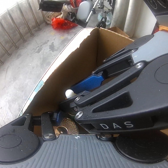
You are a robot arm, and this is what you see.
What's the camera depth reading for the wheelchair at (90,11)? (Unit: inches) About 24.9 inches.
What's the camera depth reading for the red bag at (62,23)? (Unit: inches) About 38.4 inches.
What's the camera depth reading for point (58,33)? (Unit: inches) About 41.9 inches.
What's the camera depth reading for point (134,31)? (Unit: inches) About 33.7 inches.
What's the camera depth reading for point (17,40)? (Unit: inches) About 39.0 inches.
